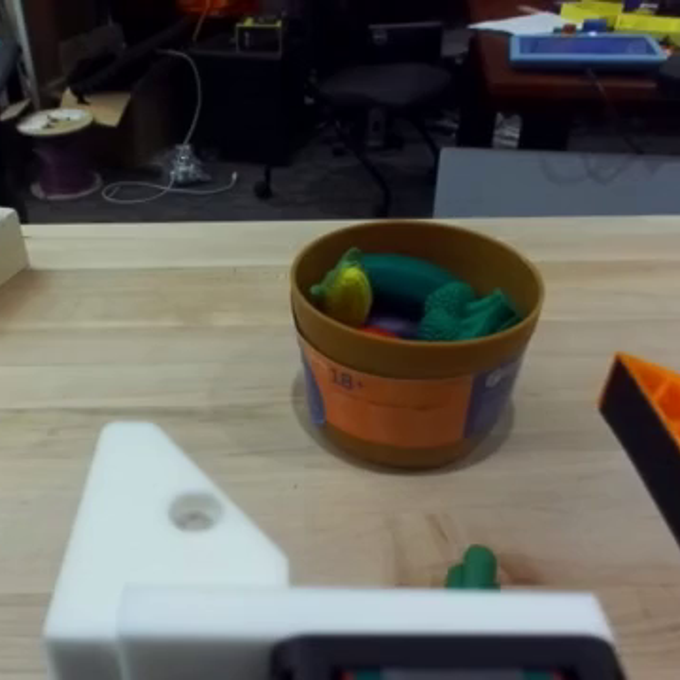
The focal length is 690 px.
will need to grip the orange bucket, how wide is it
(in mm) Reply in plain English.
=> 120 millimeters, roughly.
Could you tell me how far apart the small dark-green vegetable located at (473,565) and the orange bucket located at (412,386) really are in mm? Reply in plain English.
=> It comes to 90 millimeters.
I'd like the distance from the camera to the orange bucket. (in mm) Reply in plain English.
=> Close to 350 millimeters.
